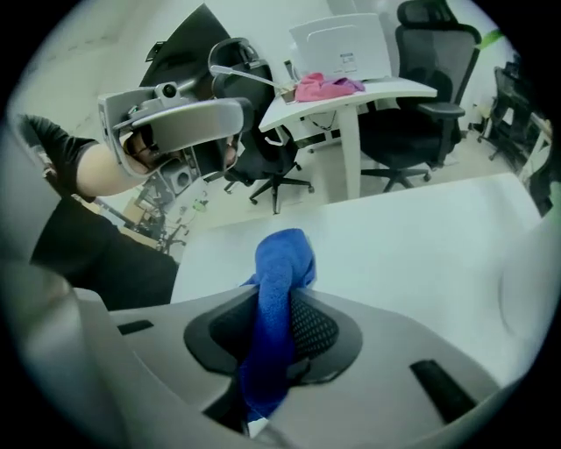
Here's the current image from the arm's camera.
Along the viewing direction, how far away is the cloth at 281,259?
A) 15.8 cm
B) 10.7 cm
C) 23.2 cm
B) 10.7 cm
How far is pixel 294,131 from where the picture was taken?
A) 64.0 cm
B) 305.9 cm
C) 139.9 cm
C) 139.9 cm
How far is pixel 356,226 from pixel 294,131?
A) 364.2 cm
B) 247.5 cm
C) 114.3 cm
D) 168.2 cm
D) 168.2 cm
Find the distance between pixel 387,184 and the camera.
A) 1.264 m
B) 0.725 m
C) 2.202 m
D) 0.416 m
B) 0.725 m
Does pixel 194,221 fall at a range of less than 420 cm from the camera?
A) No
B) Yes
B) Yes
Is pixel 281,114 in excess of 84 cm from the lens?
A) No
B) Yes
A) No
